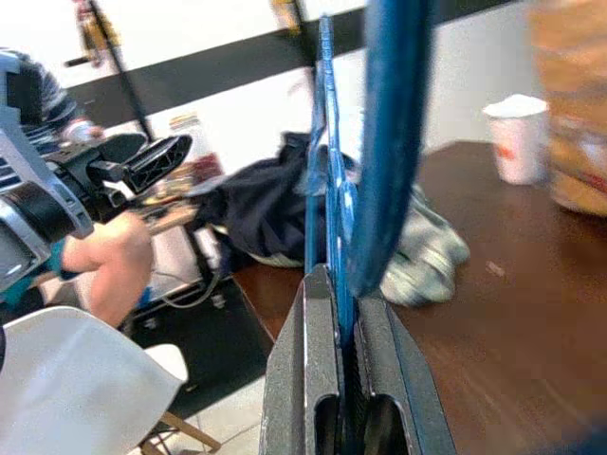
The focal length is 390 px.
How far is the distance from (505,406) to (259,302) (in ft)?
0.984

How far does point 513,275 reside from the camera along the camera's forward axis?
0.388 m

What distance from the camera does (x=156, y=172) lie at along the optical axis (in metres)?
0.324

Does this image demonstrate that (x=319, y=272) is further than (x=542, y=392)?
No

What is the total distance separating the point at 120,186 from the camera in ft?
1.035

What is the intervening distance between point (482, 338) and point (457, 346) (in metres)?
0.022

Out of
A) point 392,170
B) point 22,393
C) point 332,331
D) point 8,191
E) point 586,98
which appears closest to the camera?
point 392,170

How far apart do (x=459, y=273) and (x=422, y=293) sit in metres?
0.063

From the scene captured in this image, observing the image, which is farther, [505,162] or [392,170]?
[505,162]

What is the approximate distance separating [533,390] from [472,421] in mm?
51

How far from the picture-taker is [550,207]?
0.472 m

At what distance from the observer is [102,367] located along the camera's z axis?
0.658 meters

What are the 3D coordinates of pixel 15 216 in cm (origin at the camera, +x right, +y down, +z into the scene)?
(-18.6, -0.4, 24.7)

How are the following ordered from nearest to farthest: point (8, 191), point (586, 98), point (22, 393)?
point (8, 191) → point (586, 98) → point (22, 393)

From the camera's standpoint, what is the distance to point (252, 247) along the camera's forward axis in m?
0.510

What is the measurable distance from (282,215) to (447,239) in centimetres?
19.5

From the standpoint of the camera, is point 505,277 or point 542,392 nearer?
point 542,392

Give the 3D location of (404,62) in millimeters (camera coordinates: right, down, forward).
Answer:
(12, -20, 47)

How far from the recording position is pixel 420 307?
39.2cm

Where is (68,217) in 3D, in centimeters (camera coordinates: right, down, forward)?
(-16.9, -0.4, 27.5)

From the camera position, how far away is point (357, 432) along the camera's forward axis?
0.069 metres

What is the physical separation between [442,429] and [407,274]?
0.358 metres

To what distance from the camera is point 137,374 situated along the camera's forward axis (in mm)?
711
